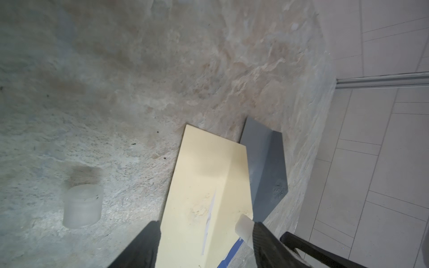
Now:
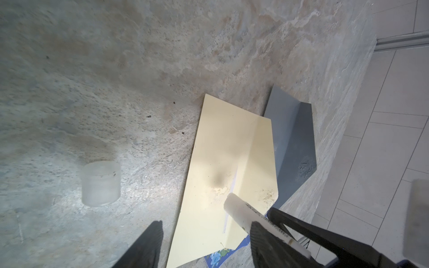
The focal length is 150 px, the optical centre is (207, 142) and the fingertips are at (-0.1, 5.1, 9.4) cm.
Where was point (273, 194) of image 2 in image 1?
[248, 215]
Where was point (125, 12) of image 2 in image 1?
[120, 60]
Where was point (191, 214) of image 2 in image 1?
[169, 236]
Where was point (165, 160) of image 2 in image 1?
[146, 183]
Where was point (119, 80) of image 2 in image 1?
[109, 114]
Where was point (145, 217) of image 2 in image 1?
[123, 239]
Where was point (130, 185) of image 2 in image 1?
[111, 207]
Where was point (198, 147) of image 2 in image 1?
[178, 171]
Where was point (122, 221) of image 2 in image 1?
[99, 243]
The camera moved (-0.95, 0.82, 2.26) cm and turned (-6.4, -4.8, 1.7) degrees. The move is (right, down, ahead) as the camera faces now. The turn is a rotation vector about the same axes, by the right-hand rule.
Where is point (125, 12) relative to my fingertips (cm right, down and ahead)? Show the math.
In image 1: (120, 60)
Lens distortion: small
Corrected for the turn = (120, 60) rotated by (6.4, 4.8, -1.7) degrees = (128, 44)
Disparity in y = 44 - 12 = 32 px
Pixels from centre = 44 - 142 = -98 px
Depth = (focal length * move down - pixels from centre * move ahead) / disparity = (150 * 0.82 - (-98) * 2.26) / 32 = (123 - (-221.48)) / 32 = 344.48 / 32 = 10.8 cm
Right of the camera: about -5.8 cm
Down from the camera: about -8.8 cm
From the fingertips = (right, down, depth) - fingertips = (-5.8, -8.8, 10.8) - (-0.1, 5.1, 9.4) = (-5.7, -13.9, 1.4) cm
Would the fingertips close on that exact spot? no
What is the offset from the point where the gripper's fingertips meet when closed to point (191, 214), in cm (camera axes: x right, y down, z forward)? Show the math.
In image 1: (169, 236)
Lens distortion: small
Corrected for the turn = (169, 236) rotated by (6.4, 4.8, -1.7) degrees = (186, 214)
Disparity in x = 186 - 191 = -5 px, too small to triangulate
Depth by eye: about 20.2 cm
Right of the camera: about -2.2 cm
Down from the camera: about 9.1 cm
From the fingertips = (right, down, depth) - fingertips = (-2.2, 9.1, 20.2) - (-0.1, 5.1, 9.4) = (-2.1, 4.0, 10.8) cm
Would the fingertips close on that exact spot? no
